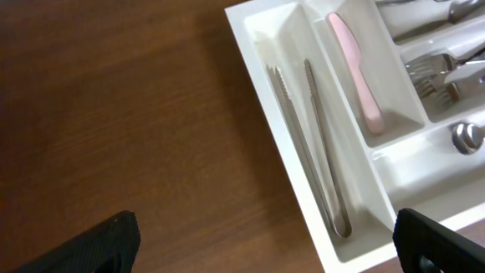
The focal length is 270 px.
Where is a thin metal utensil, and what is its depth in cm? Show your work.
Pixel: (333, 204)
Endpoints: (272, 68), (348, 236)
Size in the image = sqrt((348 - 272)^2 + (236 - 68)^2) = 184 px
True size: about 23.6 cm
Depth = focal length * true size / size in the image = 270 * 23.6 / 184 = 34.6 cm
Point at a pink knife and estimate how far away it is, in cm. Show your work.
Pixel: (346, 38)
Endpoints: (335, 13), (380, 133)
Size in the image = sqrt((380 - 335)^2 + (133 - 13)^2) = 128 px
True size: about 17.5 cm
Depth = focal length * true size / size in the image = 270 * 17.5 / 128 = 36.9 cm
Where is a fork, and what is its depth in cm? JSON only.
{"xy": [426, 68], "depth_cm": 36.7}
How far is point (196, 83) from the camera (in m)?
0.364
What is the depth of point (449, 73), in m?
0.367
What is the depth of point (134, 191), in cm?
34.1
